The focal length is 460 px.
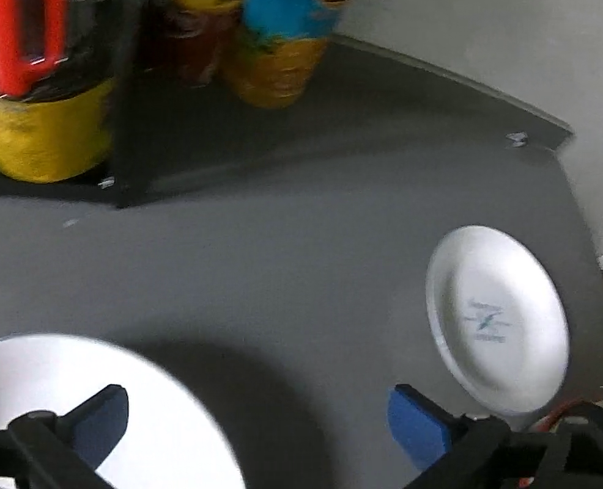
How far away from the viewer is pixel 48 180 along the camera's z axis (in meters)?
0.27

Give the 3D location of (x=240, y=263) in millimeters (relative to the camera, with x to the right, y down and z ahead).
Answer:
(-45, 14, 328)

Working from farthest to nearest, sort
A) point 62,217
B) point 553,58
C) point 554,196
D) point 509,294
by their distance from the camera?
point 554,196
point 553,58
point 509,294
point 62,217

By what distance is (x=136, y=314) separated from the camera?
0.28 m

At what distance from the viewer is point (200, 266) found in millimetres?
316

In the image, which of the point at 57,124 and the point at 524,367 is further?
the point at 524,367

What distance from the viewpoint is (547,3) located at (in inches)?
15.47

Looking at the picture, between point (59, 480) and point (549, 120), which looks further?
point (549, 120)

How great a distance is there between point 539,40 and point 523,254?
26.0cm

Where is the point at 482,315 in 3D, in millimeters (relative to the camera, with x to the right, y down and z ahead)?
(164, 61, 384)

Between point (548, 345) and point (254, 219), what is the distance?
0.29m

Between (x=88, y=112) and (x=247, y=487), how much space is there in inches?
10.00

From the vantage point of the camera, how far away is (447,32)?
43.9 cm

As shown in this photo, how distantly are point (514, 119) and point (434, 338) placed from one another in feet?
1.16

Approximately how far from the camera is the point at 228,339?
0.30m

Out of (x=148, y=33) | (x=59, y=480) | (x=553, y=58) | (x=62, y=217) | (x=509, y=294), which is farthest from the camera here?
(x=553, y=58)

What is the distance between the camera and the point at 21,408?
0.21m

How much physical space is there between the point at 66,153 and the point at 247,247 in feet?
0.48

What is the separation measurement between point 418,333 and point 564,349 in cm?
15.6

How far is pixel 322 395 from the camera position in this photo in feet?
0.99

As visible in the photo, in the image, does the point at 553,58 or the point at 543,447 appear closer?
the point at 543,447

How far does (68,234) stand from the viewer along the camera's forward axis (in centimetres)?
29.0

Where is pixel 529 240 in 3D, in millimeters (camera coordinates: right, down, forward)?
(261, -9, 473)
